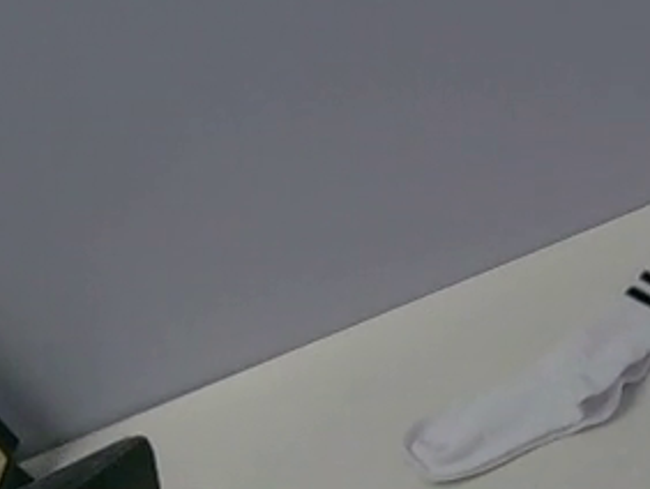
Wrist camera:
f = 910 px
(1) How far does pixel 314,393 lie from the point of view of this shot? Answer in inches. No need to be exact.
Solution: About 33 in.
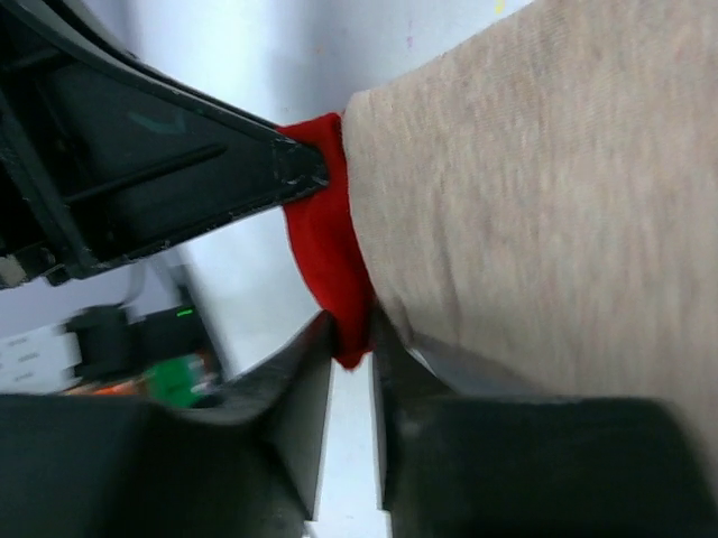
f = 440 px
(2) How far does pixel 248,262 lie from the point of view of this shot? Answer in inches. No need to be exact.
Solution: About 13 in.
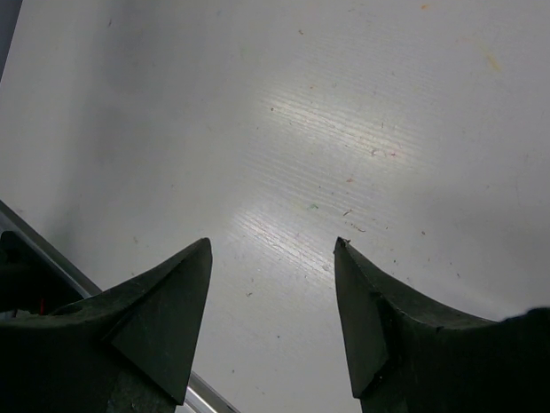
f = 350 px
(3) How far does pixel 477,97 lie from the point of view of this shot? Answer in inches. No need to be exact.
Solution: About 10 in.
